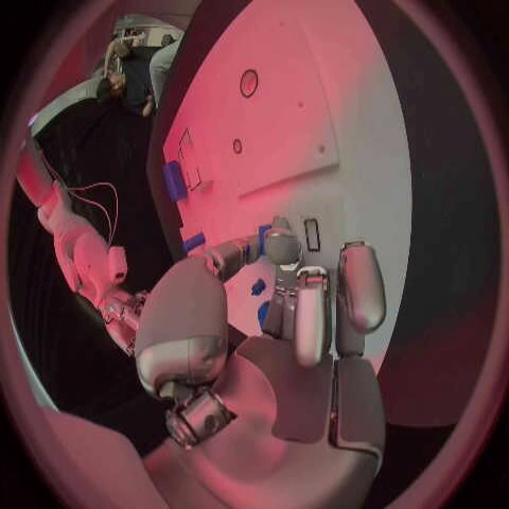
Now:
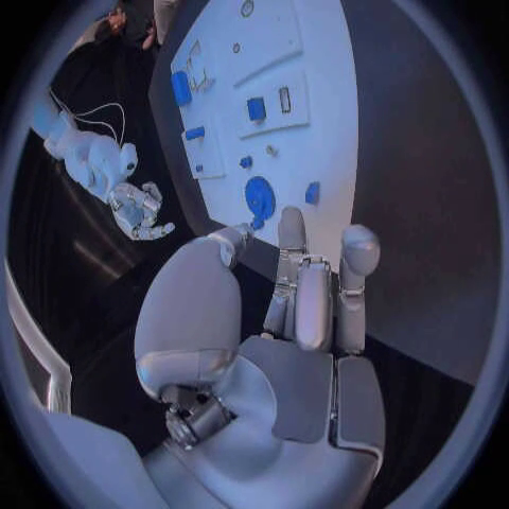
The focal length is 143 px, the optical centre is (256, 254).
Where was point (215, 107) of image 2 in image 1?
[216, 217]
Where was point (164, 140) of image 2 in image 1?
[164, 226]
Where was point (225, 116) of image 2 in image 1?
[229, 231]
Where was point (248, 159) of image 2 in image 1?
[262, 287]
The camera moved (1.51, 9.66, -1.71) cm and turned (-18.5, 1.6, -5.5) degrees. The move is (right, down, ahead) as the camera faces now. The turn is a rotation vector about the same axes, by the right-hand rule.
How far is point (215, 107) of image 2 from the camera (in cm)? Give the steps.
Match in image 1: (216, 217)
Lens distortion: too large to triangulate
Depth by eye ≈ 19.9 cm
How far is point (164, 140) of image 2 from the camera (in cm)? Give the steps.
Match in image 1: (164, 226)
Lens distortion: too large to triangulate
Depth by eye ≈ 43.6 cm
